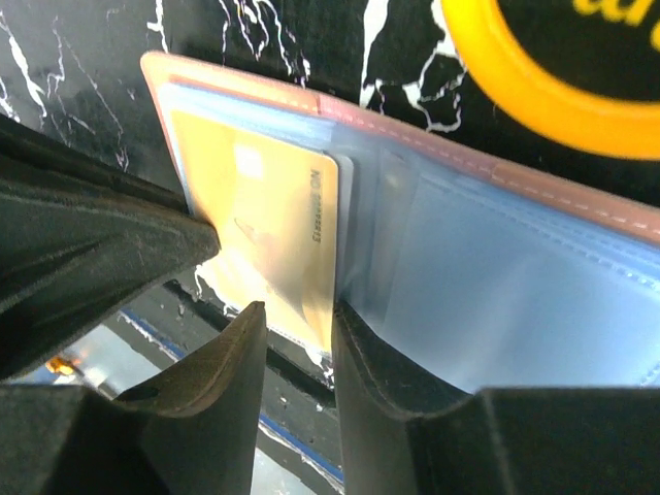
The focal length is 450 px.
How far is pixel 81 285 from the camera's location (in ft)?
0.431

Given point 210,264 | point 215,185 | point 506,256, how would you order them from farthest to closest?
point 210,264, point 215,185, point 506,256

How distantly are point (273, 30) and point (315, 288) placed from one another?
2.93 inches

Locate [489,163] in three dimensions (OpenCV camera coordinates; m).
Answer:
(0.031, -0.016, 0.089)

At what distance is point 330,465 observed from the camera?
0.264 meters

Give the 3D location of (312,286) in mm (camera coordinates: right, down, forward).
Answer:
(-6, 12, 142)

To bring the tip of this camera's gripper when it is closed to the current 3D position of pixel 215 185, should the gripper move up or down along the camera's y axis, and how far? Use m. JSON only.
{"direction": "up", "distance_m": 0.040}

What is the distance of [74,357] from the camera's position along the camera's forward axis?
56.7cm

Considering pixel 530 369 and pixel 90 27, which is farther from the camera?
pixel 90 27

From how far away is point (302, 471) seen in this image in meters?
0.293

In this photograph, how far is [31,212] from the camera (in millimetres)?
111

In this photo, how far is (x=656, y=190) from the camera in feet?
0.269

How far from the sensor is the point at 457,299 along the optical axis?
111 mm

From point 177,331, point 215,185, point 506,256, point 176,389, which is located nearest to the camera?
point 176,389

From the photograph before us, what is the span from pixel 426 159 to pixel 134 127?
0.118m

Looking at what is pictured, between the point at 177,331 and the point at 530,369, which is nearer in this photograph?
the point at 530,369

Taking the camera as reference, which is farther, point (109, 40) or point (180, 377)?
point (109, 40)

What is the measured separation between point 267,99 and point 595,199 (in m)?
0.074

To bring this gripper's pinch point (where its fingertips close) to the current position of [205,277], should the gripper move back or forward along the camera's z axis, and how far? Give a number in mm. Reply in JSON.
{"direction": "forward", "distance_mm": 49}

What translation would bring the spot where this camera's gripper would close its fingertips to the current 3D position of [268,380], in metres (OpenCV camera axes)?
(-0.023, 0.053, 0.096)

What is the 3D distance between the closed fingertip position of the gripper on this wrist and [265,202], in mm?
39

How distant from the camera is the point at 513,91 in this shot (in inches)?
2.54

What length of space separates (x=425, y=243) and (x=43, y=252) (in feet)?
0.337

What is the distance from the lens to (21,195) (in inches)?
4.01

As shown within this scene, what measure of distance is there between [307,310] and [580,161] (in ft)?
0.309

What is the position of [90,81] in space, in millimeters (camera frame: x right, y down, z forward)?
(-89, -62, 161)

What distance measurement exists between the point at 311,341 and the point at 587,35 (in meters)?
0.131
